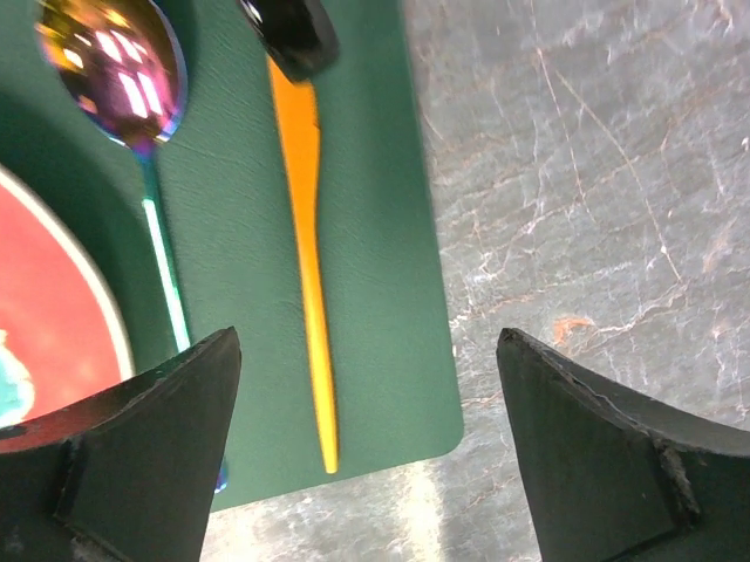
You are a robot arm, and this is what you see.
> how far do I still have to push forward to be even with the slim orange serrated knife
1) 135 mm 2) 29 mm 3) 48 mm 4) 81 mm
4
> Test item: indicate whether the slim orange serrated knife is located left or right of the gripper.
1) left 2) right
1
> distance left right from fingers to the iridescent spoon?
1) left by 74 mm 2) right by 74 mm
1
